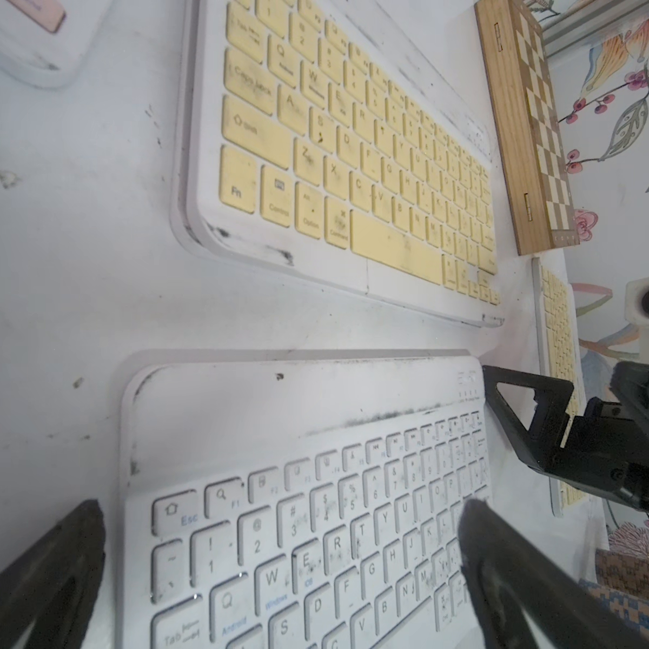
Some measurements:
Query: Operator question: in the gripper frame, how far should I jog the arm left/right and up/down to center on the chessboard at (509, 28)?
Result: Right by 0.214m; up by 0.161m
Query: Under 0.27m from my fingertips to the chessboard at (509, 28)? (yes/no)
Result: No
